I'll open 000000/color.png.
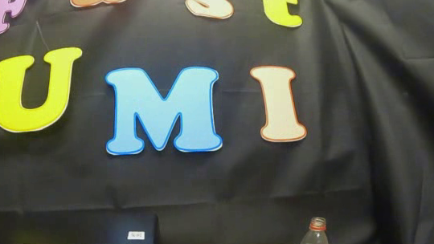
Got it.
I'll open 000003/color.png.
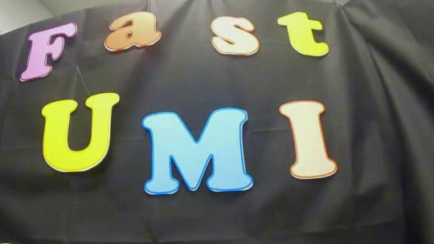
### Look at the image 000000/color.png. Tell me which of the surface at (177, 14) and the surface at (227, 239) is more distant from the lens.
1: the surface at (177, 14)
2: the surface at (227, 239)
1

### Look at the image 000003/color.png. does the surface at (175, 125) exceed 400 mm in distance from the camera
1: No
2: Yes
2

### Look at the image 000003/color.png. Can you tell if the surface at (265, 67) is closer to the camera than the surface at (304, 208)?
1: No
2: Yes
1

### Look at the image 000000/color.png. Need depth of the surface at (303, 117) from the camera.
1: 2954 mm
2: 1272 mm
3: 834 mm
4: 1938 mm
3

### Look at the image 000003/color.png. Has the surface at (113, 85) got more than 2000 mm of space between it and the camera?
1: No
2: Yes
1

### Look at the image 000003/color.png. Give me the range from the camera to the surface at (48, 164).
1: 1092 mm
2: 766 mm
2

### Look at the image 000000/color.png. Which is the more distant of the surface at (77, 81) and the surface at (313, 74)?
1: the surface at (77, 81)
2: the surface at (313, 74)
2

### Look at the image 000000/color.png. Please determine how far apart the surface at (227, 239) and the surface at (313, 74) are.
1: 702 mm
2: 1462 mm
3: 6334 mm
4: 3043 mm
1

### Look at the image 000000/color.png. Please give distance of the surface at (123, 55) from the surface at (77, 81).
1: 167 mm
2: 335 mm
1

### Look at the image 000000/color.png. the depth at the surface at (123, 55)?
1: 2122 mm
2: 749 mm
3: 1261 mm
2

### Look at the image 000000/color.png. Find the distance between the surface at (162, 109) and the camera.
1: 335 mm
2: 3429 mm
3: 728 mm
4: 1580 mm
3

